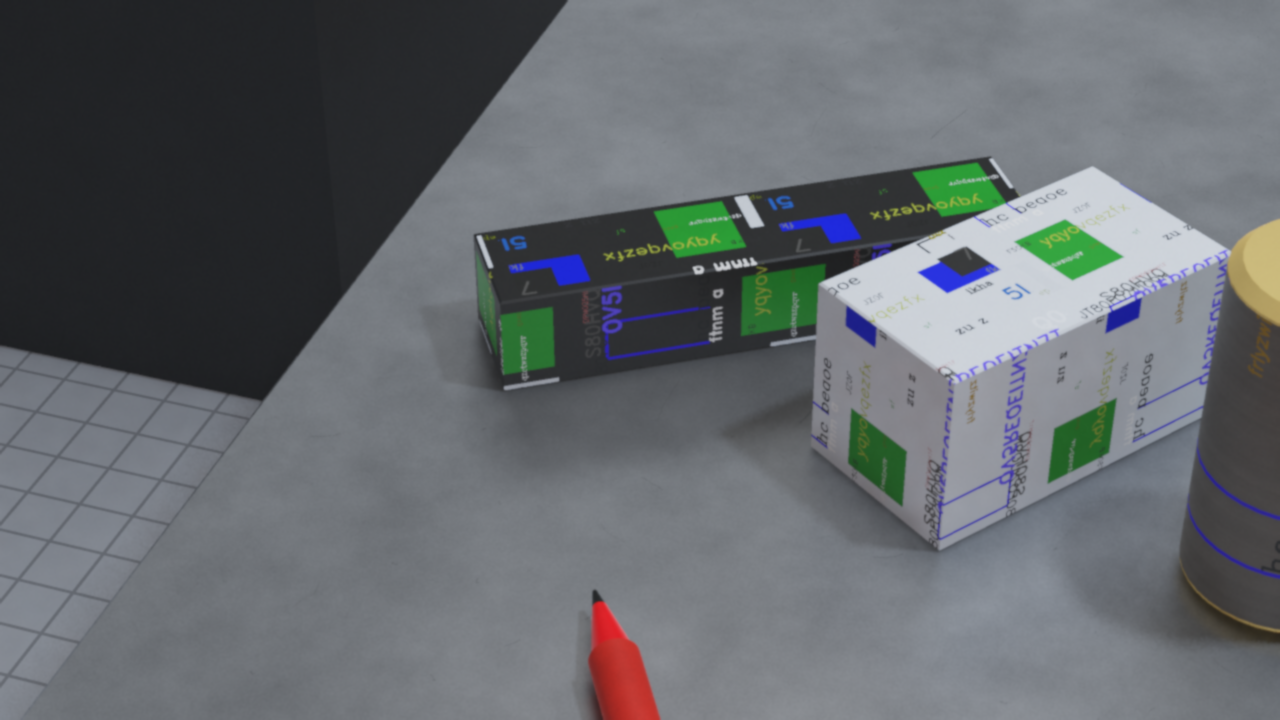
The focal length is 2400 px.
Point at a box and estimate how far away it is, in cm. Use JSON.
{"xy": [702, 269], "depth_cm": 86.1}
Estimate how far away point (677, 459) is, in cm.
83.7
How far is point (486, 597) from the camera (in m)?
0.780
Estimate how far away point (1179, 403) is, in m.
0.839
